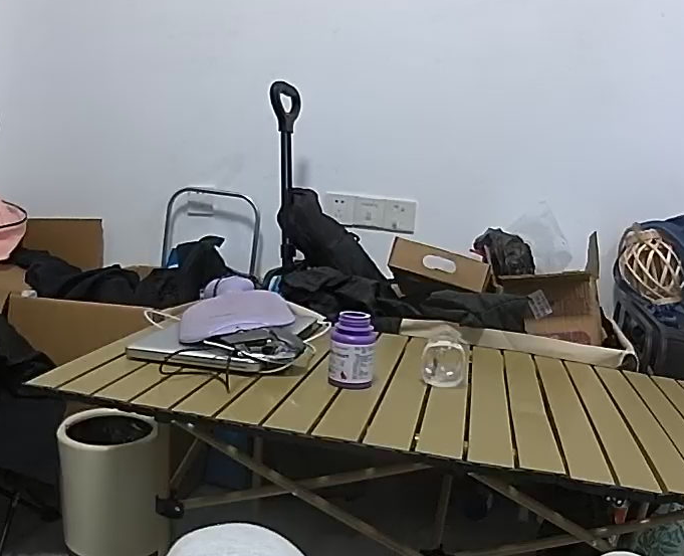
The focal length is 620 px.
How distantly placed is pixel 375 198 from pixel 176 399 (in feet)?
3.478

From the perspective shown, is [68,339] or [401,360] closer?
[401,360]

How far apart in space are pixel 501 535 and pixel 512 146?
3.594 ft

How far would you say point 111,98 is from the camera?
1779mm

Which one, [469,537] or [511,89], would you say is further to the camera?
[511,89]

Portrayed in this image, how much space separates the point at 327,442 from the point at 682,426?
0.535 m

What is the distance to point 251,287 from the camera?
1.155 meters

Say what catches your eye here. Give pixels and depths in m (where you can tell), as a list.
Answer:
- small clear glass jar (443,358)
- beige bin (109,487): 1.027 m
- folding slatted table (561,416): 0.798 m
- purple bottle (353,351): 0.825 m

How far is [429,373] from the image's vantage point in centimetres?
89.6

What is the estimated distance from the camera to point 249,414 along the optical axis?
0.716 metres

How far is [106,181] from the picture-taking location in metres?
1.822

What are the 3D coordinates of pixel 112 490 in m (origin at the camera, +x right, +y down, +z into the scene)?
(-0.418, 0.381, 1.030)

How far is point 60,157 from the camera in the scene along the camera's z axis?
183.7cm

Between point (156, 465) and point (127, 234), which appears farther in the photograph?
point (127, 234)

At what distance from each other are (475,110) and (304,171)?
499 millimetres

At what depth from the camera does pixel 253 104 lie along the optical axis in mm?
1708

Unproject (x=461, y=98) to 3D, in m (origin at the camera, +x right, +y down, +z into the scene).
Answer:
(0.325, -0.490, 1.606)

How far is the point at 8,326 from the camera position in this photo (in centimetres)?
115.2
